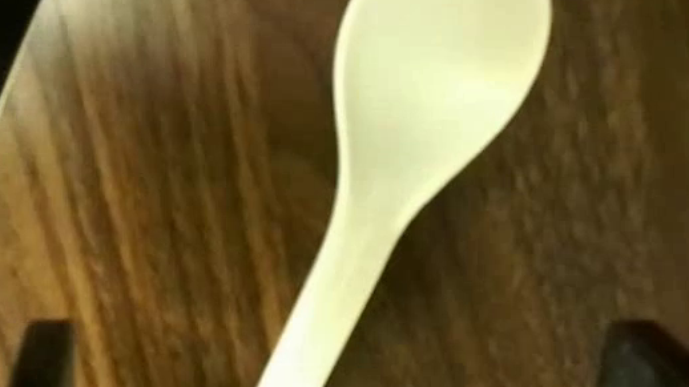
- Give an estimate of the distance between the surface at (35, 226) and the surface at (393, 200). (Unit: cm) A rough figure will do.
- Around 7 cm
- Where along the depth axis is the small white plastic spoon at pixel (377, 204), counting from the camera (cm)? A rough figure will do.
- Around 19 cm
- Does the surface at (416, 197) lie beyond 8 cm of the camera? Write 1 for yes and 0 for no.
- 1
